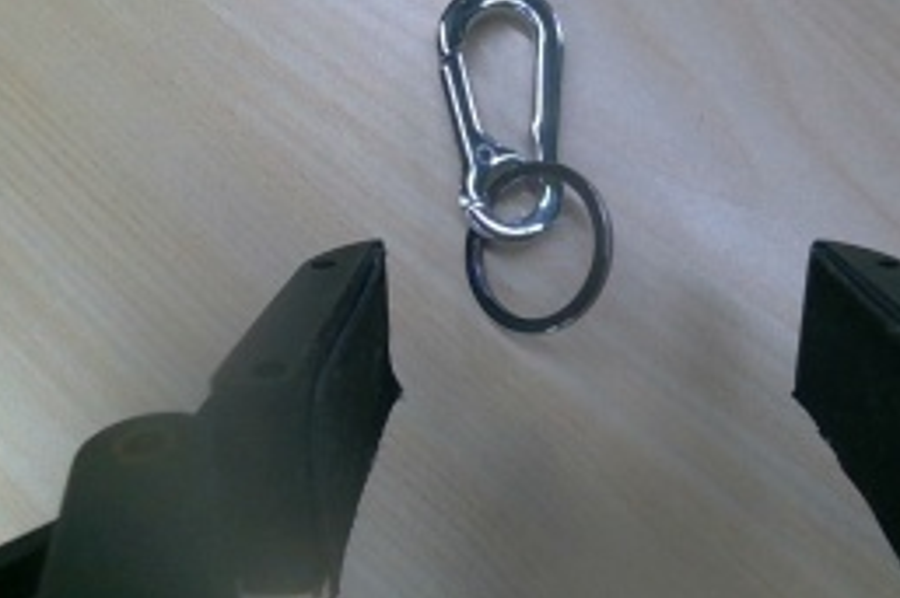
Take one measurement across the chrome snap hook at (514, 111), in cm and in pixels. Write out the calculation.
Actual size ≈ 2.0 cm
Endpoints: (450, 111), (558, 111)
Apparent size = 558 - 450 = 108 px
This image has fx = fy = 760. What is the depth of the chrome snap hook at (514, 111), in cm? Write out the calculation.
Distance = focal length · actual size / apparent size = 760 · 2.0 / 108 = 14.1 cm
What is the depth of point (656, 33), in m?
0.146
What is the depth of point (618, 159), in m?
0.144
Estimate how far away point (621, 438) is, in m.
0.140
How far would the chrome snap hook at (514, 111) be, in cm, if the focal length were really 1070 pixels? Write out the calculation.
Distance = focal length · actual size / apparent size = 1070 · 2.0 / 108 = 19.8 cm
